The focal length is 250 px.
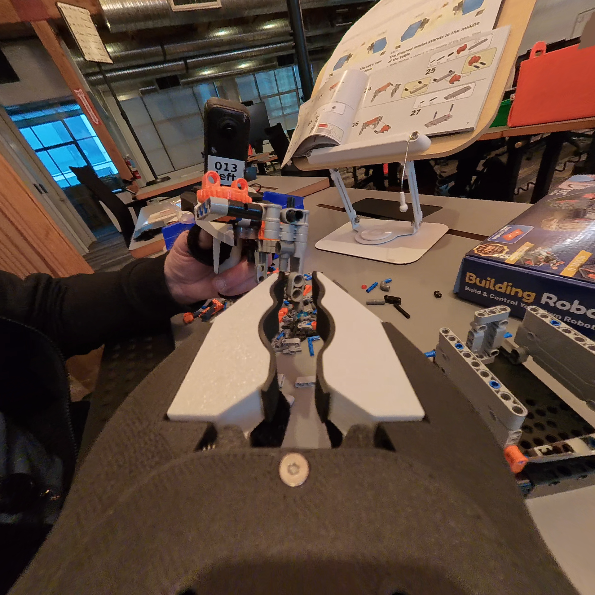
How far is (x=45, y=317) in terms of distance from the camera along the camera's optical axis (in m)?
0.338

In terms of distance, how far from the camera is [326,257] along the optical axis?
496 mm

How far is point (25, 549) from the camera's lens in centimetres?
20.1

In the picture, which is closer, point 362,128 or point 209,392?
point 209,392

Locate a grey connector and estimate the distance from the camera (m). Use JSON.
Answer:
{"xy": [294, 286], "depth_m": 0.145}

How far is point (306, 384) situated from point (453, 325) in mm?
178

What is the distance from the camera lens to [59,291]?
35.3 centimetres

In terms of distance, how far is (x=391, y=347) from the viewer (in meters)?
0.083

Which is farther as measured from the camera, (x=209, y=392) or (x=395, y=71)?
(x=395, y=71)

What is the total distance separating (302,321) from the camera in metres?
0.347

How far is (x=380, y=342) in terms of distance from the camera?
8.5 centimetres

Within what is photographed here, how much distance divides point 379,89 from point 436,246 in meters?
0.266

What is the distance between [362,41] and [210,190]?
526 mm

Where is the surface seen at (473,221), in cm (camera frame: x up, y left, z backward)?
(14.5, -33.3, -47.4)

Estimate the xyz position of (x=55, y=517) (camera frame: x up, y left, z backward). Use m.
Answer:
(-0.207, 0.228, -0.235)

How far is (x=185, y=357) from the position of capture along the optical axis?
0.079 metres

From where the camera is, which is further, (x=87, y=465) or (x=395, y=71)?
(x=395, y=71)

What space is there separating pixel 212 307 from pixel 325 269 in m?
0.211
